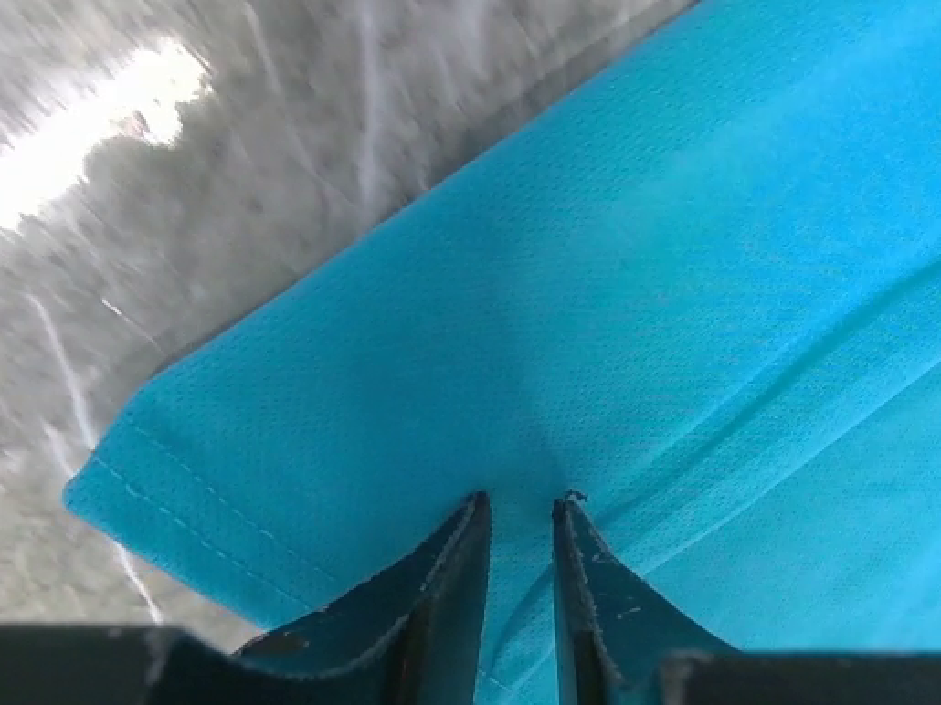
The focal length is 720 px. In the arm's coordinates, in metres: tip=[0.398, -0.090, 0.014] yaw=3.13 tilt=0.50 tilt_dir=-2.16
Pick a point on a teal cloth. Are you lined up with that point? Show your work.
Teal cloth: pixel (786, 294)
Spot straight below the gripper: (513, 505)
Error right in the picture ≈ 0.058 m
Error up in the picture ≈ 0.042 m
Picture right, in the arm's axes = (cos(yaw), sin(yaw)) = (cos(3.13), sin(3.13)) = (-1.000, 0.012)
Picture up, in the arm's axes = (-sin(yaw), cos(yaw)) = (-0.012, -1.000)
Move = error right × picture right + error up × picture up = 0.058 × (-1.000, 0.012) + 0.042 × (-0.012, -1.000) = (-0.059, -0.041) m
New position = tip + move = (0.398, -0.090) + (-0.059, -0.041) = (0.339, -0.131) m
Distance to move = √((-0.059)² + (-0.041)²) = 0.072 m
Lined up (within 0.02 m)? 0.072 ≥ 0.02, so no
